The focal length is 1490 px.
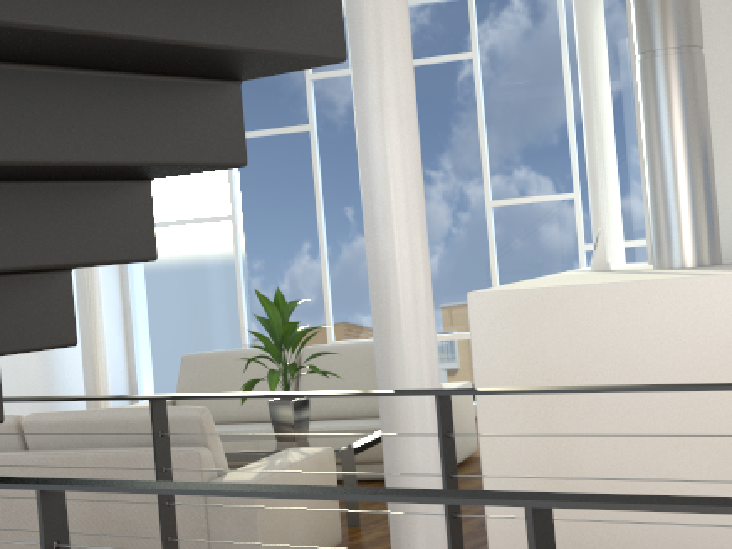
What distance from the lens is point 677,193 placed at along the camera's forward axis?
5040 millimetres

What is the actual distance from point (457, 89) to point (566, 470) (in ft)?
15.9

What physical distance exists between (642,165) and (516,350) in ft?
6.77

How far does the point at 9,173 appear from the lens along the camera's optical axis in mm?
2511

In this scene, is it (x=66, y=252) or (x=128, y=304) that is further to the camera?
(x=128, y=304)

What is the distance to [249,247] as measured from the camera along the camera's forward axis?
9079 mm

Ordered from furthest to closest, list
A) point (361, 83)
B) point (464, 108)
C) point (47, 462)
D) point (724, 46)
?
point (464, 108) > point (724, 46) > point (47, 462) > point (361, 83)

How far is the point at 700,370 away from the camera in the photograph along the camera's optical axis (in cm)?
403

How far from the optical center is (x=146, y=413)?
14.6 feet

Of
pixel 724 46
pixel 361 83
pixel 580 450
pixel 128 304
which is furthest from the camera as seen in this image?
pixel 128 304

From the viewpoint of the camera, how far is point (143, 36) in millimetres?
2263

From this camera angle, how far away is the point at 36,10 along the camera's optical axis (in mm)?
2066

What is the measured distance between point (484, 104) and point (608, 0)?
88cm

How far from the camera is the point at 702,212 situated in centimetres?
504

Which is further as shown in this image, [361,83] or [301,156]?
[301,156]

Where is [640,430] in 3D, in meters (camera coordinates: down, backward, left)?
(0.42, -4.08, -0.72)

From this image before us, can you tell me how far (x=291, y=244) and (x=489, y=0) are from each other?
1.83 m

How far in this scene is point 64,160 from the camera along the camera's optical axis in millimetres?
2448

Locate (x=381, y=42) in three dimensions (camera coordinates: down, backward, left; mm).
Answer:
(-541, -3503, -35)

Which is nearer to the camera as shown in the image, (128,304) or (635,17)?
(635,17)

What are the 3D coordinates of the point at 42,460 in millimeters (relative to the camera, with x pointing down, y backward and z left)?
(574, -4502, 991)

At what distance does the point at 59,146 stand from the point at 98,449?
2198 millimetres

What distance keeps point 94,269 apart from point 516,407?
4529 mm
